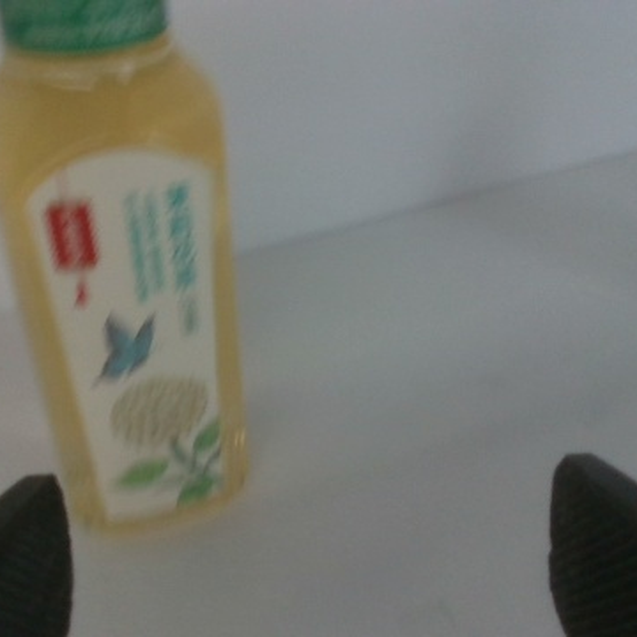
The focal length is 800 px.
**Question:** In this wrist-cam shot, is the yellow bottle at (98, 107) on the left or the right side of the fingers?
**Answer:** Left

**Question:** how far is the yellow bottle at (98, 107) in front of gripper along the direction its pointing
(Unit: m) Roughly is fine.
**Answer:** 0.10 m

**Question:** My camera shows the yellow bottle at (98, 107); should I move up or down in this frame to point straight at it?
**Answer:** Up

